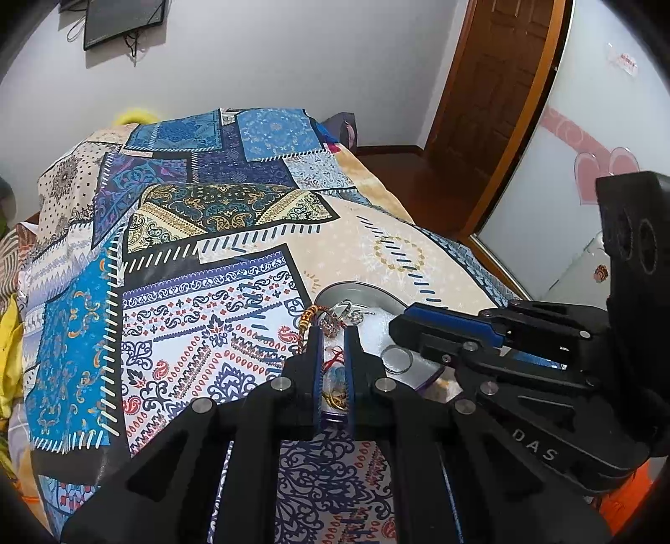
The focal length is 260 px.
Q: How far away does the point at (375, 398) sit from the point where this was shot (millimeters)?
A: 74 millimeters
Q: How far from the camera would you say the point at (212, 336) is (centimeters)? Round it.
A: 18 centimeters
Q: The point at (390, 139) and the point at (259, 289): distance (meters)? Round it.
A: 1.97 meters
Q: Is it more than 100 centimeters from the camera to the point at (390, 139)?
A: Yes
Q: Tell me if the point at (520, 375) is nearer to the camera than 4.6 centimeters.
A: No
